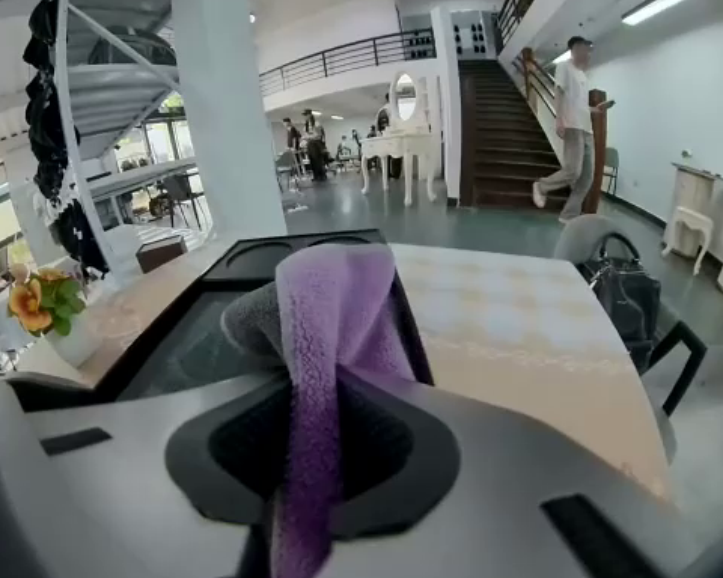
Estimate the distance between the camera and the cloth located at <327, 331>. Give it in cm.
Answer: Estimated at 9.9 centimeters.
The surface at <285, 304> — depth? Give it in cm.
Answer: 9.9 centimeters.
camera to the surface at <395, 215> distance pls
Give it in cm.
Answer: Looks like 228.9 centimeters.
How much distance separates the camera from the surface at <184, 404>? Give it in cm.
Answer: The camera is 5.8 centimeters from the surface at <184, 404>.
